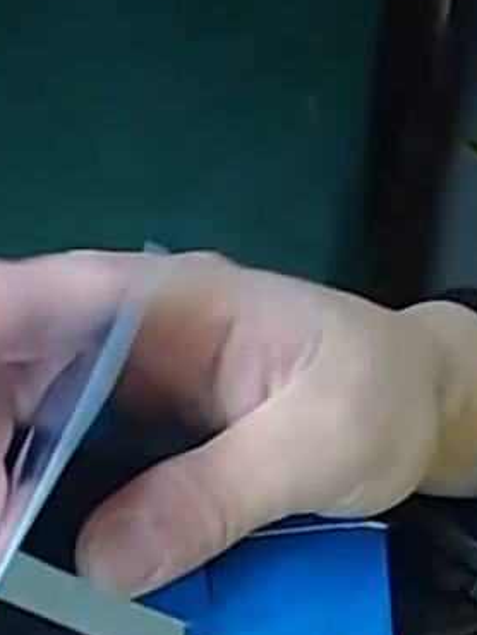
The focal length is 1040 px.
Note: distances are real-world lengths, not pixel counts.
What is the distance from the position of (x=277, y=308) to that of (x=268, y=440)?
0.03 meters

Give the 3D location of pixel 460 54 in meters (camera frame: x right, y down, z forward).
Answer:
(0.304, -0.364, 1.456)

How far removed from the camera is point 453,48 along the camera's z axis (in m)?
1.42

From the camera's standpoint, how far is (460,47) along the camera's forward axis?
4.733 ft

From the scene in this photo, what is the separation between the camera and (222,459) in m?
0.21

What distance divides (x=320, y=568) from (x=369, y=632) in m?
0.02

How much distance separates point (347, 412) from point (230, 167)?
0.35 meters

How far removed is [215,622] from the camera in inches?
8.06

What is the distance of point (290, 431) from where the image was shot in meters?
0.21

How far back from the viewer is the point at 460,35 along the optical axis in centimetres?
143.8

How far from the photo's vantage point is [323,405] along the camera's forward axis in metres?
0.21

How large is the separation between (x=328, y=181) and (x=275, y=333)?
33.8 centimetres

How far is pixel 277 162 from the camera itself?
53.4cm

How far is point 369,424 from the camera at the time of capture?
21.2 centimetres

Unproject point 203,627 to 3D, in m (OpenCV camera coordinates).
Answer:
(-0.007, 0.059, 0.203)

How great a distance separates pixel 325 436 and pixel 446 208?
4.053 feet

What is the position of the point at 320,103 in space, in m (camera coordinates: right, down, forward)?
(0.041, -0.108, 0.528)
